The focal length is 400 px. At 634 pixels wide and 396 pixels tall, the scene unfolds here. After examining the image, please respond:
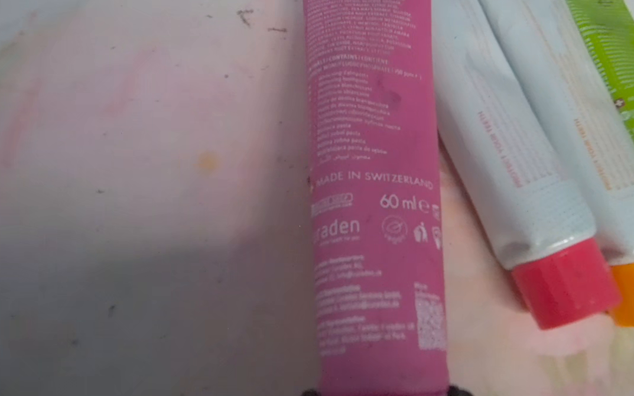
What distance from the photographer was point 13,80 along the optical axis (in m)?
0.131

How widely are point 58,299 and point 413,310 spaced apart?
0.306 ft

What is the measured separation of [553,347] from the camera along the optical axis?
129mm

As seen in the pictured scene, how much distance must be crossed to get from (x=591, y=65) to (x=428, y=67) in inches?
3.36

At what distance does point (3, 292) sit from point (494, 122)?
14.3cm

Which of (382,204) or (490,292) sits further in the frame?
(490,292)

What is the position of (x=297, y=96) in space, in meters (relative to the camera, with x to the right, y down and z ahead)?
(-0.006, -0.034, 0.140)

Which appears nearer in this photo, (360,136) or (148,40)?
(360,136)

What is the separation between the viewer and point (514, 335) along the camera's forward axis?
0.420 feet

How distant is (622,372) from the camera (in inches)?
5.11

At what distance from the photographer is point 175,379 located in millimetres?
117

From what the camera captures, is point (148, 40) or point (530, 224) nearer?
point (530, 224)

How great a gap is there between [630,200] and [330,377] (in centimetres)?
11.2

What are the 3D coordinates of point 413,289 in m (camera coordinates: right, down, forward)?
(0.020, 0.017, 0.081)

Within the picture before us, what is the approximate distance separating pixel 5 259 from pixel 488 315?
139 mm

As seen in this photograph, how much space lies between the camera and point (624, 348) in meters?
0.132

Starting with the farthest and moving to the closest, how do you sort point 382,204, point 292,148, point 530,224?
point 292,148
point 530,224
point 382,204

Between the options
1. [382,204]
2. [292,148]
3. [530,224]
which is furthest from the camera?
[292,148]

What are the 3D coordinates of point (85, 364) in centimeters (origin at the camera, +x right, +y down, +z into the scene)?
(-5.6, 3.8, 11.6)

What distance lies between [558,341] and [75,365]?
0.143 meters

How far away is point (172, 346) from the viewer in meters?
0.118

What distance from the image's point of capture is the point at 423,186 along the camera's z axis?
0.300 ft

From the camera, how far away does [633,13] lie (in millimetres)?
177
